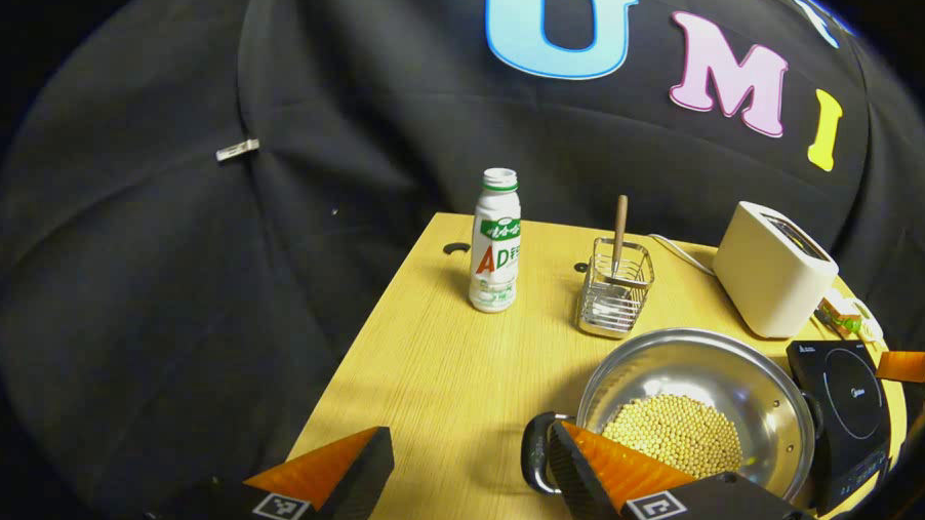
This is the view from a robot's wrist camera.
In the image, should the steel pot at (742, 383) move up or down to reach the white bottle?
=> Up
When the steel pot at (742, 383) is moved to the white bottle, does it go right or left in the photo?
=> Left
Please say whether the white bottle is too wide for gripper fingers that open to 12 cm. Write 1 for yes and 0 for no.
=> 0
